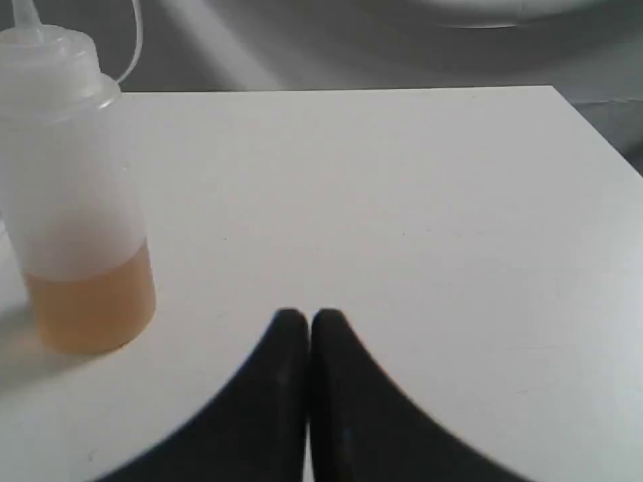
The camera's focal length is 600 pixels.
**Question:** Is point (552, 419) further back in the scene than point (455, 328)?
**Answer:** no

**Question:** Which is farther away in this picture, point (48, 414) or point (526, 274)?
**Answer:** point (526, 274)

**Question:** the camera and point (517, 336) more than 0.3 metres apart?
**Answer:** yes

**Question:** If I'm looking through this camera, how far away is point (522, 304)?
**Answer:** 0.403 metres

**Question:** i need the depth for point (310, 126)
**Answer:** 0.601 metres

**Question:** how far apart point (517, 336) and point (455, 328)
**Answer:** 0.038 metres

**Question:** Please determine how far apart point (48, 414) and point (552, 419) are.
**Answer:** 0.265 metres

